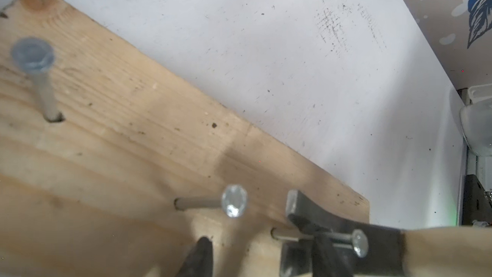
Query: The gripper must shift which way to line up with the pale wooden block at pixel [76, 178], left or right?
Result: Left
Query: Give me the depth of the pale wooden block at pixel [76, 178]. I need it in meters.
Result: 0.084 meters
Query: Up or down, going by the wrist camera, to point the end effector at the pale wooden block at pixel [76, 178]?
Result: Up
